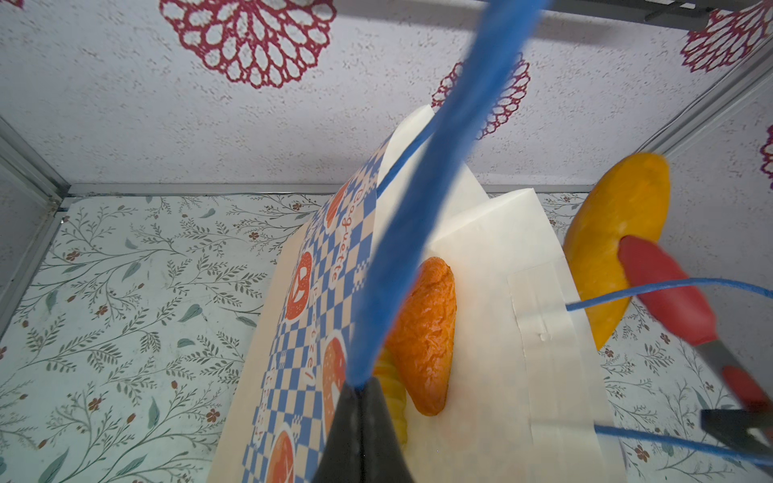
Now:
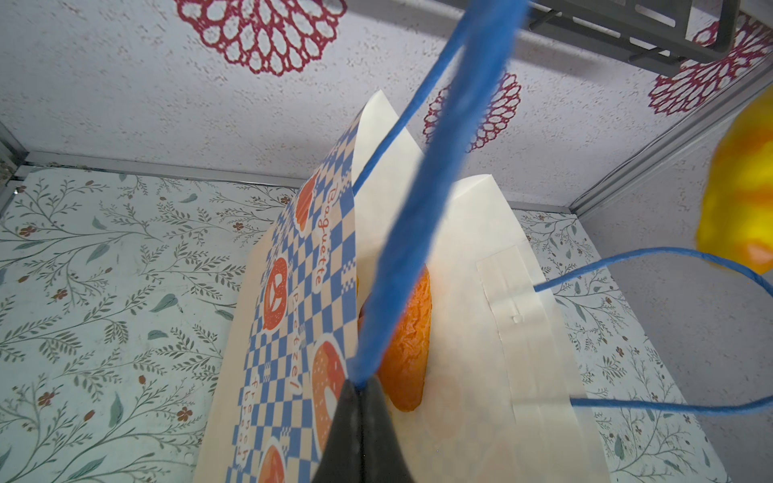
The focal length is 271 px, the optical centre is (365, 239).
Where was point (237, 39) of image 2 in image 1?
[236, 58]
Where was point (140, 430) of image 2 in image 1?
[174, 431]
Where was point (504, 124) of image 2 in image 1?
[515, 106]
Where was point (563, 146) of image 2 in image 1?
[584, 120]
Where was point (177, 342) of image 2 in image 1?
[203, 348]
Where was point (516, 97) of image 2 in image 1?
[525, 75]
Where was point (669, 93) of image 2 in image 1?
[706, 47]
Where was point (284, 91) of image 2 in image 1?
[286, 101]
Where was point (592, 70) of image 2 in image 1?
[610, 35]
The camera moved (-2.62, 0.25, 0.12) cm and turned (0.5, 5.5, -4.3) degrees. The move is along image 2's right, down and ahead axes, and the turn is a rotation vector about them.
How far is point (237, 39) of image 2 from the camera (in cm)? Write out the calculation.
Same point in image 1: (236, 58)
Lens distortion: small, but non-square pixels can throw off triangulation
Depth by eye: about 35.0 cm
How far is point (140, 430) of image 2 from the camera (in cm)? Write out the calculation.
Same point in image 1: (174, 431)
Lens distortion: small, but non-square pixels can throw off triangulation
Depth by eye: about 29.4 cm
